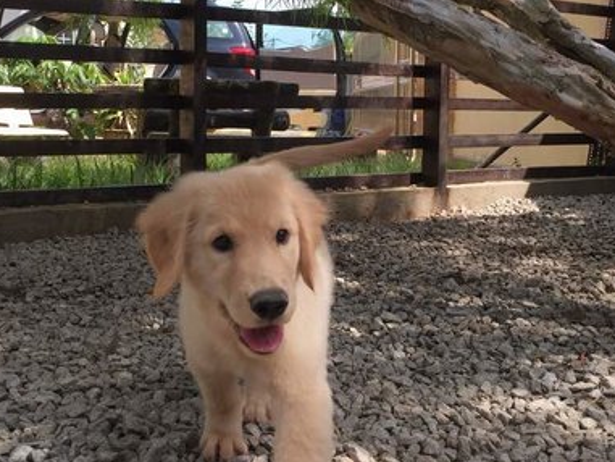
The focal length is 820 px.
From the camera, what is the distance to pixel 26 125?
918 cm

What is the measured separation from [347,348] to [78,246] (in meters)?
2.62

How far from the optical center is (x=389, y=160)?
30.3 ft

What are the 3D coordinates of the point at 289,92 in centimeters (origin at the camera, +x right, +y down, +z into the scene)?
(-16, -125, 738)

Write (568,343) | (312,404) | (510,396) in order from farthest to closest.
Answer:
(568,343) → (510,396) → (312,404)

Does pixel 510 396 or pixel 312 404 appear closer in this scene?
pixel 312 404

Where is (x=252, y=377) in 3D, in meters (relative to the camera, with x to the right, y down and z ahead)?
(-0.16, 0.43, 2.46)

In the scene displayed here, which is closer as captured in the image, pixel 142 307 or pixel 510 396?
pixel 510 396

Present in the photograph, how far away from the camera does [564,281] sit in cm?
489

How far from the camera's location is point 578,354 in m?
3.65

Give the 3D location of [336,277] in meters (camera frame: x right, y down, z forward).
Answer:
(0.17, 0.28, 4.99)

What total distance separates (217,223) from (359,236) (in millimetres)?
3971

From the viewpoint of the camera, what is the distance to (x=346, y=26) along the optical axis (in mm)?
6632

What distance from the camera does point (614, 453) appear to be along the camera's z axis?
8.87ft

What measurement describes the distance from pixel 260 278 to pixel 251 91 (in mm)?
4951

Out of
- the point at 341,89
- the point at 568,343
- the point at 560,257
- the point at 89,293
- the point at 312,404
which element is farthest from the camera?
the point at 341,89

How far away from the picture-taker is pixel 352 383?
326cm

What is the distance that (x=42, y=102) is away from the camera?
5.83 m

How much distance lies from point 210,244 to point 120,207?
13.0 feet

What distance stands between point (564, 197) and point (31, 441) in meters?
6.93

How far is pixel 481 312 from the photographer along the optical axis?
425 cm

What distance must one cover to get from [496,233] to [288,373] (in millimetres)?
4403

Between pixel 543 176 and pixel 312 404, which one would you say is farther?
pixel 543 176
